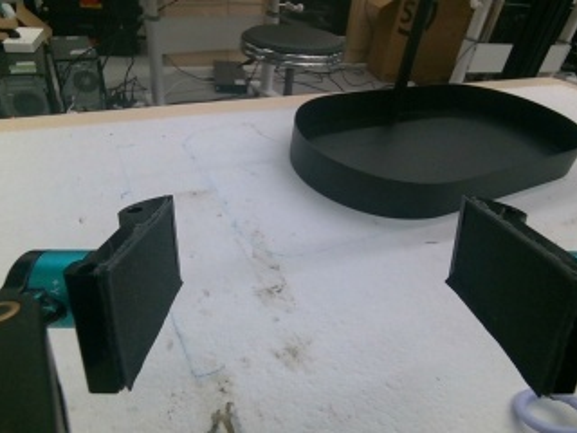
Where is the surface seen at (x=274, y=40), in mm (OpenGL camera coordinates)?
(-39, 498, -1106)

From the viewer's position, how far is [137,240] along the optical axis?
0.08m

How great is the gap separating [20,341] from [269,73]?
7.519 ft

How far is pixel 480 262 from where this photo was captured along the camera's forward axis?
0.10 meters

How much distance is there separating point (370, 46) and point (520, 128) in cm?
249.7

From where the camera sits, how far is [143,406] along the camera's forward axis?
0.15 meters

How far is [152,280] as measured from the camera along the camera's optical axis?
0.274ft

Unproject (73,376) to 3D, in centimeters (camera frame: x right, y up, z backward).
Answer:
(-9.0, -6.6, -16.0)

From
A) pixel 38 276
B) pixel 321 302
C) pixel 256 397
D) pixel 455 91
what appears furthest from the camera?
pixel 455 91

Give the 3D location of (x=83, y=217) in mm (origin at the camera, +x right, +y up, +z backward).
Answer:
(-127, -1, -239)

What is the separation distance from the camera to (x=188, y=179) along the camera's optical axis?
11.24 inches

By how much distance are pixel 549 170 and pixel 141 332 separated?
0.36 metres

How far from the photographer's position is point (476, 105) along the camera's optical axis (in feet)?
1.46

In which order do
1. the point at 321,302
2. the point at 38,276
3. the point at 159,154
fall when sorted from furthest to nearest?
the point at 159,154 → the point at 321,302 → the point at 38,276

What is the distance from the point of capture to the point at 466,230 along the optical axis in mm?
103

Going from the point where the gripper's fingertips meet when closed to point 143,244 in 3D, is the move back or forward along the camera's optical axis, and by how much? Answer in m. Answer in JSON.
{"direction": "back", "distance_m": 0.034}

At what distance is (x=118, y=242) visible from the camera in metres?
0.08

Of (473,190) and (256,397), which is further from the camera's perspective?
(473,190)

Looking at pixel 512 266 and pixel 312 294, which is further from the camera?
pixel 312 294

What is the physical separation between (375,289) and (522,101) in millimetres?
330

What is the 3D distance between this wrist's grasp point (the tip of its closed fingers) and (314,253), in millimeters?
124

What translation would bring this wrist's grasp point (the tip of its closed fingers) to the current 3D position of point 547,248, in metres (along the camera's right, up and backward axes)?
(0.043, 0.001, 0.037)

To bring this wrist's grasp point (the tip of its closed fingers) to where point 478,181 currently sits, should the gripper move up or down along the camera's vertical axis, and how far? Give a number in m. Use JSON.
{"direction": "up", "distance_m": 0.033}

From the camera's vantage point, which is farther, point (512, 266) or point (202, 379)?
point (202, 379)

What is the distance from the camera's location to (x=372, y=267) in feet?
0.76

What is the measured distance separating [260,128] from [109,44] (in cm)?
246.0

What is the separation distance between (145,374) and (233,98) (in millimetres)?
2059
